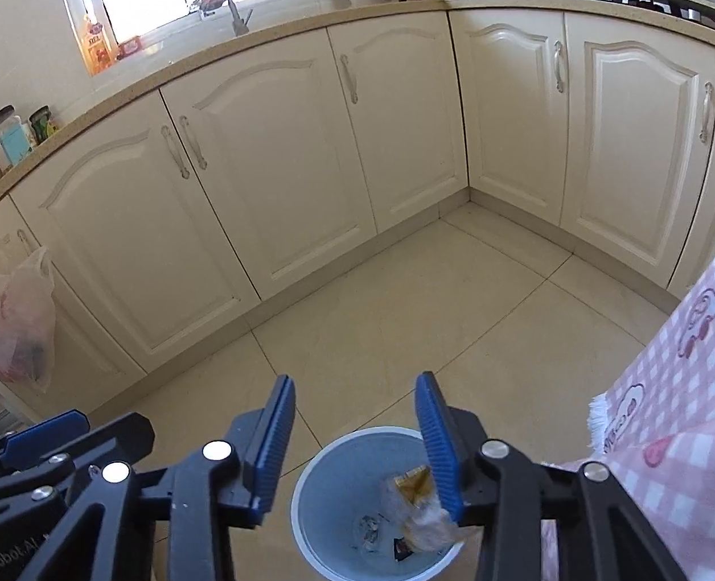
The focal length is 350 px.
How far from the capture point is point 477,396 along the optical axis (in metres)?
0.741

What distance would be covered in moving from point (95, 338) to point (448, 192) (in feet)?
4.057

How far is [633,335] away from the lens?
0.717m

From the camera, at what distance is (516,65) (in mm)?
758

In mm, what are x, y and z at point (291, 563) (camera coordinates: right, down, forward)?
(-133, 554, 545)

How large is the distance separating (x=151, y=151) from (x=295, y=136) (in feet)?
1.160

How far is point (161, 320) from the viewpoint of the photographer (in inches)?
33.64

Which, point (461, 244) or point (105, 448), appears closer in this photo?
point (105, 448)

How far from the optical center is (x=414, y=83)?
896 mm

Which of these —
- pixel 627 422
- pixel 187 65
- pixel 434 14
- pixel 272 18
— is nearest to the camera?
pixel 627 422

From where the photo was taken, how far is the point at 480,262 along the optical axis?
41.09 inches

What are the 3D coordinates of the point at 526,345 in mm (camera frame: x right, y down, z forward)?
(425, 136, 803)

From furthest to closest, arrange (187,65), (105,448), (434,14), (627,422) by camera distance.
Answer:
(434,14), (187,65), (627,422), (105,448)

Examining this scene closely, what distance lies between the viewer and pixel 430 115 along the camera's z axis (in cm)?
98.7

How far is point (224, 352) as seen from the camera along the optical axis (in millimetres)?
1009

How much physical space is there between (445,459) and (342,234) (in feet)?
3.297

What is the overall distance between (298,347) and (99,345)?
0.581 meters

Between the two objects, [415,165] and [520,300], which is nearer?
[520,300]

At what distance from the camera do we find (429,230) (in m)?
1.213

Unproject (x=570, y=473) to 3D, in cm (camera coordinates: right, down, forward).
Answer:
(5.5, 4.7, 6.9)

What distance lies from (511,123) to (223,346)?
1.123 meters

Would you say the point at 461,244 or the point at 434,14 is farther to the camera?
the point at 461,244

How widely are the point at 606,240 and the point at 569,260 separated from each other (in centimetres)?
15.4
